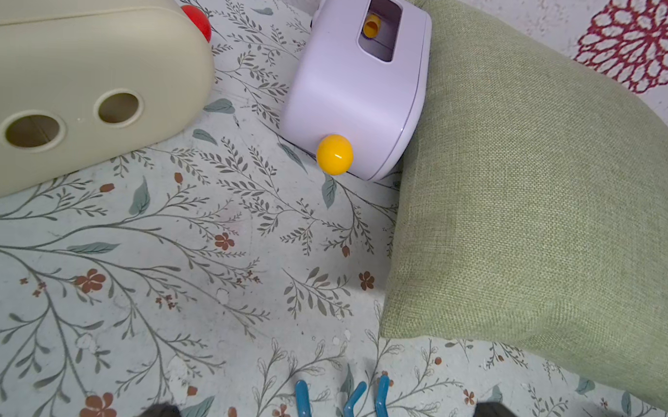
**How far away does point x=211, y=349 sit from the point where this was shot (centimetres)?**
21.2 centimetres

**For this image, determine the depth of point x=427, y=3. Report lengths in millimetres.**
399 millimetres

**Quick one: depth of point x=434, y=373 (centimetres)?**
26.1 centimetres

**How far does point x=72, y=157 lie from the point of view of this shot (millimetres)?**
219 millimetres

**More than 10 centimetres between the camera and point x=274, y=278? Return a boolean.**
true

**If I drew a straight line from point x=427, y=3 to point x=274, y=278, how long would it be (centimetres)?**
34.8 centimetres

